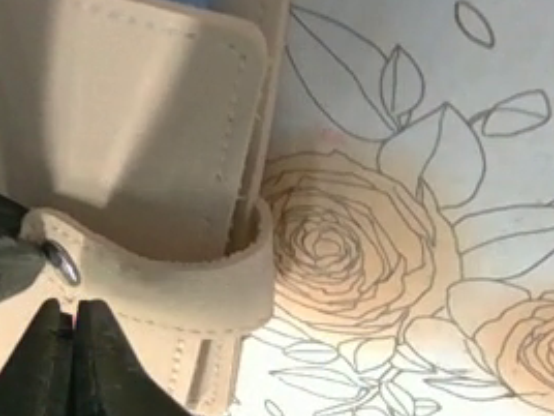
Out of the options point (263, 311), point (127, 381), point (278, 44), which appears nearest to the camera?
point (127, 381)

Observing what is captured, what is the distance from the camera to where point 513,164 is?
139mm

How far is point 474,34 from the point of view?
12.9 cm

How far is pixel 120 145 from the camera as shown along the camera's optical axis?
0.142 meters

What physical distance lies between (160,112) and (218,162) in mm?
12

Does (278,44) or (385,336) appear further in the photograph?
(385,336)

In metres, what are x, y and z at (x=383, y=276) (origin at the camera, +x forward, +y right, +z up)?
(0.159, 0.017, -0.012)

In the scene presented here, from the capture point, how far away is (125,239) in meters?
0.153

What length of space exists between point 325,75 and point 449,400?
0.218 feet

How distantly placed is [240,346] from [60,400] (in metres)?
0.084

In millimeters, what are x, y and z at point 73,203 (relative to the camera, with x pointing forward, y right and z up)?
(152, -35, 1)

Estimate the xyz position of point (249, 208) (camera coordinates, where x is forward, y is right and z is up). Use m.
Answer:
(0.150, -0.005, 0.000)

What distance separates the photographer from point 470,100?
0.443 ft

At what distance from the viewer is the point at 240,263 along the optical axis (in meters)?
0.147

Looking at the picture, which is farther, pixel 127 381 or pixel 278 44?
pixel 278 44

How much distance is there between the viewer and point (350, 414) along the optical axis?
0.182 metres

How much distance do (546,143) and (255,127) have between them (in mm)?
40

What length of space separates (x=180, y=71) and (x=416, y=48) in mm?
33

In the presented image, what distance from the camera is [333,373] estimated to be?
177 mm

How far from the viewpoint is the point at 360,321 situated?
167 millimetres

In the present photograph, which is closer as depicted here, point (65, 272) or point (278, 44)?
point (278, 44)

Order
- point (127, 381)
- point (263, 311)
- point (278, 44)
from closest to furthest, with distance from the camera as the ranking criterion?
point (127, 381) → point (278, 44) → point (263, 311)

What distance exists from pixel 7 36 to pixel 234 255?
0.051 m
